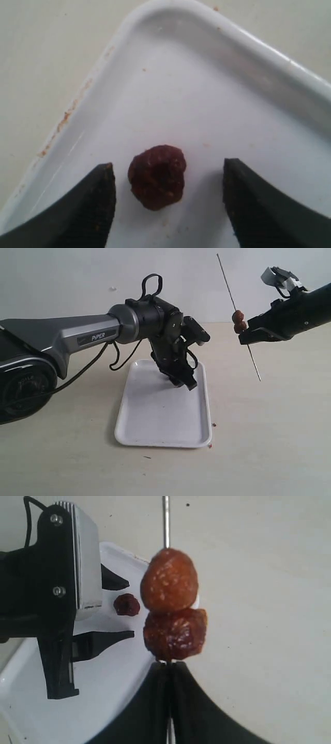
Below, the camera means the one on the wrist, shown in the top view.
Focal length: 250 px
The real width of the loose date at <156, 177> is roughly 0.03 metres.
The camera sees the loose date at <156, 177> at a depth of 0.12 metres.
